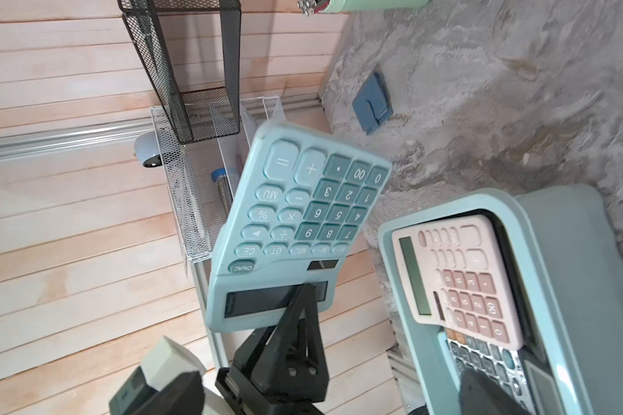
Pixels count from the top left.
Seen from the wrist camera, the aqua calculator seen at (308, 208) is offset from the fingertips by 1.8 cm left.
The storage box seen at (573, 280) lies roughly 23.4 cm from the fingertips.
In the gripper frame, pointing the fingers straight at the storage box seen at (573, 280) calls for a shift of 19.0 cm right and 5.5 cm down.
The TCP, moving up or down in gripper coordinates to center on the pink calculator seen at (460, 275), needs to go 9.0 cm down.
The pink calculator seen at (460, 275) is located 23.9 cm from the end effector's fingertips.
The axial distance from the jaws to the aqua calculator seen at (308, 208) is 11.4 cm.
